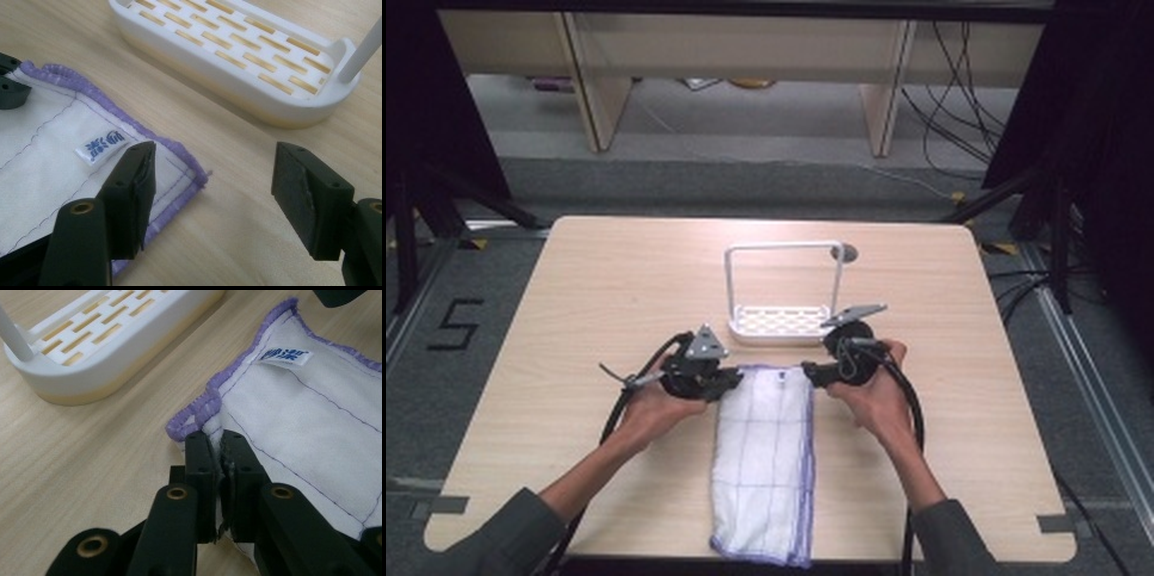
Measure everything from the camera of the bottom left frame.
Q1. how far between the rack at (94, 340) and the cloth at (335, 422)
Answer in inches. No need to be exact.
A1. Going straight from the rack at (94, 340) to the cloth at (335, 422) covers 5 inches.

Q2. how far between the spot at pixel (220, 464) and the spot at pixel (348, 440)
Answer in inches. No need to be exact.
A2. Going straight from the spot at pixel (220, 464) to the spot at pixel (348, 440) covers 2 inches.

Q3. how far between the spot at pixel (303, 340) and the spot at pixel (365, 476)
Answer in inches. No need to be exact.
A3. Going straight from the spot at pixel (303, 340) to the spot at pixel (365, 476) covers 4 inches.

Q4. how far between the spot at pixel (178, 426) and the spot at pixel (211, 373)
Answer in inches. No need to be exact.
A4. Going straight from the spot at pixel (178, 426) to the spot at pixel (211, 373) covers 2 inches.

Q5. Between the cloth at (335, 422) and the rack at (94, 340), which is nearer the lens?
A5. In the depth comparison of the rack at (94, 340) and the cloth at (335, 422), the closer one is the cloth.

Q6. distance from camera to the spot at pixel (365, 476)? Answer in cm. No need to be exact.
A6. The spot at pixel (365, 476) has a depth from the camera of 10 centimetres.

